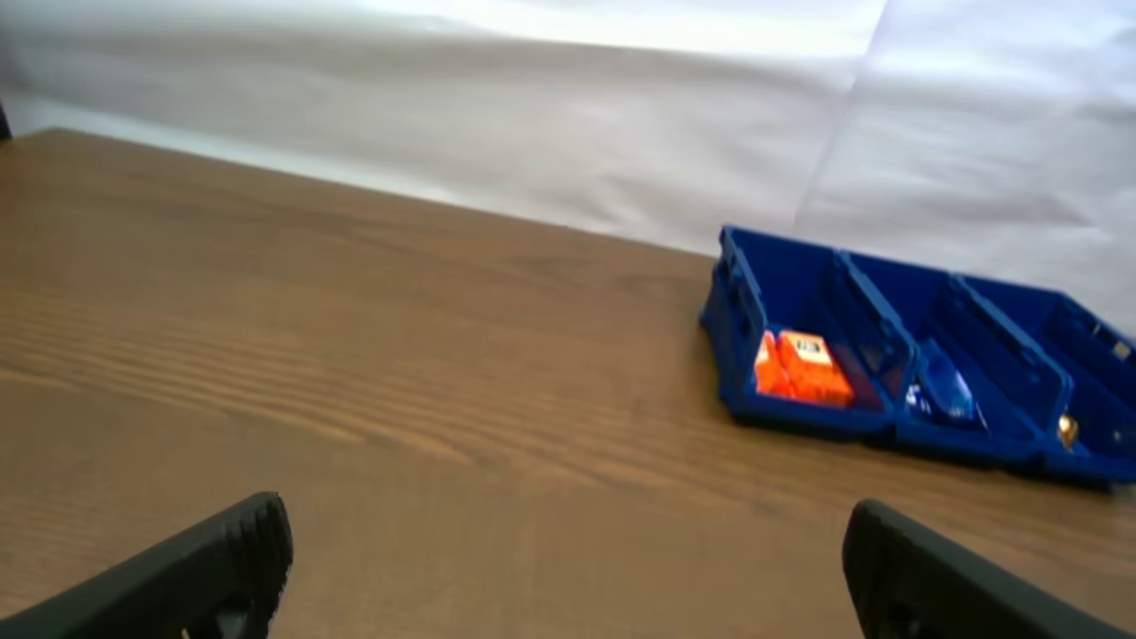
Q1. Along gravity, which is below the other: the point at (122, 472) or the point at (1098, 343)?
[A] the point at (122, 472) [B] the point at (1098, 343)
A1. A

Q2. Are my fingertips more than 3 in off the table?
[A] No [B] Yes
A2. B

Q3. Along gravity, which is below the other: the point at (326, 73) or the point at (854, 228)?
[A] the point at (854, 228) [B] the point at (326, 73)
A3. A

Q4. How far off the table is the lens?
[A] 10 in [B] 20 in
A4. A

